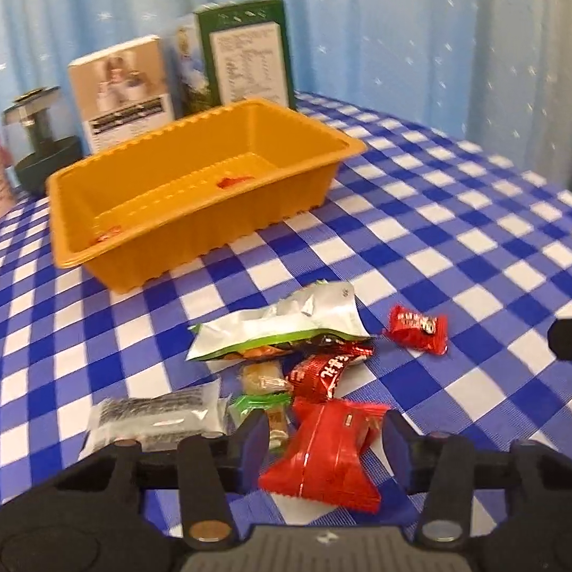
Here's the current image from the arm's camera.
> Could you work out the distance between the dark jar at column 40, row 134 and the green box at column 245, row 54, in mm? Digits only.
343
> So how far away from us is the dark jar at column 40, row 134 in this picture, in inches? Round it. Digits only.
17
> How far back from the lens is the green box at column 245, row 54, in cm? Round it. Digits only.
42
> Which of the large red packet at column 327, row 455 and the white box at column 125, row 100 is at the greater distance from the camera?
white box
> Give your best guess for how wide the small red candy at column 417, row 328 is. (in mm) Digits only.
22
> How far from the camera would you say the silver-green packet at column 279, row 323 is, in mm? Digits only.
234
